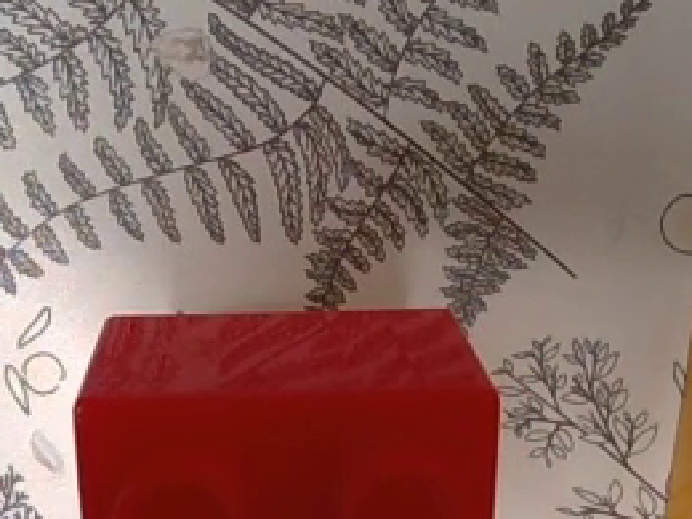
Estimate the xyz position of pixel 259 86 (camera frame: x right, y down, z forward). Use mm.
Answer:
(-11, -21, 129)

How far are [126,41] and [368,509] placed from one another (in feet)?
0.233

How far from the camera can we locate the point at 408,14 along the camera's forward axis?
12.8 centimetres

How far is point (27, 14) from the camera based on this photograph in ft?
0.413

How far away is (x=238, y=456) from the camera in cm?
8.0

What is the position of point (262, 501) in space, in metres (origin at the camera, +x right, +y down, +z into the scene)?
(-0.007, 0.019, 0.081)

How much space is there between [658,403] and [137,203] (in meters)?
0.075

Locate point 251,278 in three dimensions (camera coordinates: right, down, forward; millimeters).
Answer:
(-12, 2, 136)

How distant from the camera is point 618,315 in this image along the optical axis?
5.47 inches

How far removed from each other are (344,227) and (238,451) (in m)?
0.058

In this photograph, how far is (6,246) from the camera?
13.4 centimetres

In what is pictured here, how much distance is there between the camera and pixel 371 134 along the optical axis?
0.131 meters

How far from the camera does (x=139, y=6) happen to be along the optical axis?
0.126 metres

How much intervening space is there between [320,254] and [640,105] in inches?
1.73

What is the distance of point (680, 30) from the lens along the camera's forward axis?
0.425ft

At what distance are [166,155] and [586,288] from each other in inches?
2.25

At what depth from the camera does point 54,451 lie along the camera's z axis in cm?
14.2

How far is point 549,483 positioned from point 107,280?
0.067 metres
